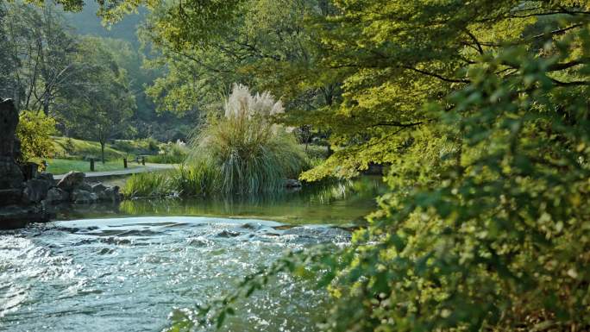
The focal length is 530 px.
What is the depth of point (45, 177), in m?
10.734
